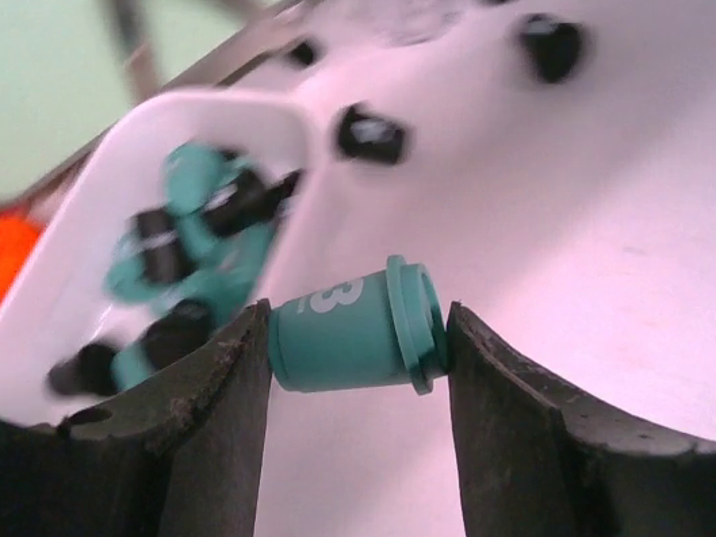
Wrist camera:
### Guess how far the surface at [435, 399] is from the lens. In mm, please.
It's roughly 264 millimeters from the lens.

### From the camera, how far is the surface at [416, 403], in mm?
It's roughly 266 millimeters from the lens.

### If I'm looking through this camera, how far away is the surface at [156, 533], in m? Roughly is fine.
Roughly 0.06 meters from the viewpoint.

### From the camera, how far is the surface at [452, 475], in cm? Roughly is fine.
25 centimeters, roughly.

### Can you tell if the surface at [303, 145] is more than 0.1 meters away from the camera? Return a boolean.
true

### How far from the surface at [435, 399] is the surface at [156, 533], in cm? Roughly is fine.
~22 centimeters

